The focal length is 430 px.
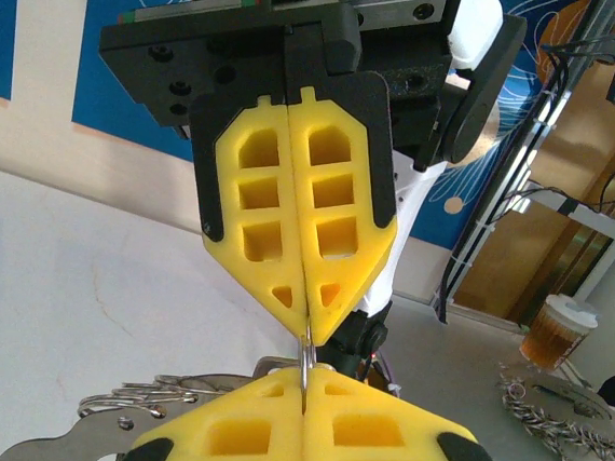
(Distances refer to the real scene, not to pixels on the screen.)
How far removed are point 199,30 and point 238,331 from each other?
0.541 metres

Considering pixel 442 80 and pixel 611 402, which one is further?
pixel 611 402

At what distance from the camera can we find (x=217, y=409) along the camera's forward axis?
0.073 metres

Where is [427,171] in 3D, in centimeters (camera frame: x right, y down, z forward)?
(11.2, -5.5, 39.7)

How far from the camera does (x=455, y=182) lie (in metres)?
0.802

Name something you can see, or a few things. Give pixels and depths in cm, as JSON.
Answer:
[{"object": "drink cup", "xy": [561, 330], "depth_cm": 76.9}]

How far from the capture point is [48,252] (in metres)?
0.618

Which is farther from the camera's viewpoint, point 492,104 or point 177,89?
point 492,104

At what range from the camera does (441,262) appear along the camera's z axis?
0.862 metres

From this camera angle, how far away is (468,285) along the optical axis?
1100mm

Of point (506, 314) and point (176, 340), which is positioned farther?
point (506, 314)

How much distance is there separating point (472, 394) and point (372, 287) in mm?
334

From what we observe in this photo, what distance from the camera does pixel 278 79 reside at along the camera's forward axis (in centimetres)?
11.1

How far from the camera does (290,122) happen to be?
0.108m

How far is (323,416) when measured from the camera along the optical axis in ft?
0.229

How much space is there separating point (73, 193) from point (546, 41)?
2.915ft

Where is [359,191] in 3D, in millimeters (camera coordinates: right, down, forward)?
(13, -10, 107)

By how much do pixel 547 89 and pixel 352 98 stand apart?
29.50 inches
